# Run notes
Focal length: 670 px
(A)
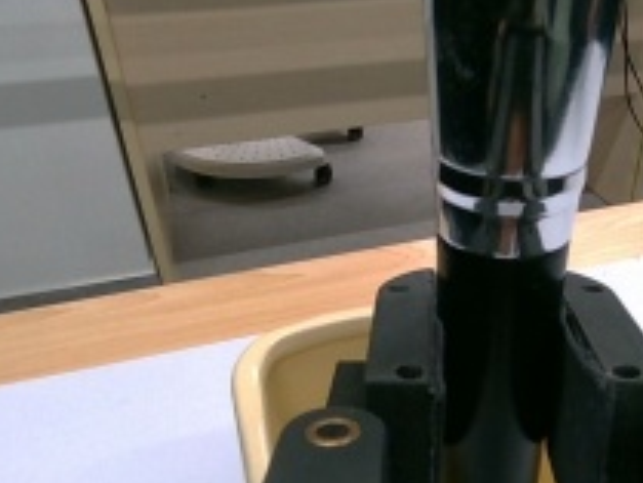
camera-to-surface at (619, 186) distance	5.5 feet
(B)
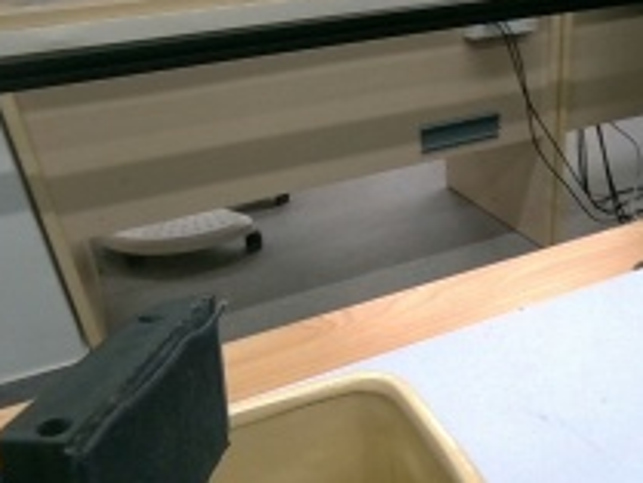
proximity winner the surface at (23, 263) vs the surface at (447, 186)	The surface at (23, 263)
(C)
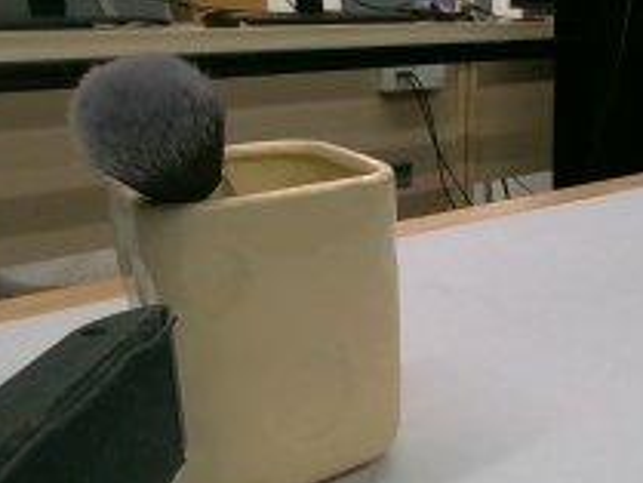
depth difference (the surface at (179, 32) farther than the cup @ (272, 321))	3.8 feet
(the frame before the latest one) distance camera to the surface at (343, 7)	4.0 feet
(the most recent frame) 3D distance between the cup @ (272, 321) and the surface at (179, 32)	4.2 feet
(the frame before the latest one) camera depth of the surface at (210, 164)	4.7 feet
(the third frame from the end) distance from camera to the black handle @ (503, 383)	0.3 feet
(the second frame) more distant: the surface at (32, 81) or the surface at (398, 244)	The surface at (398, 244)
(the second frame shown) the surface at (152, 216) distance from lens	4.7 feet
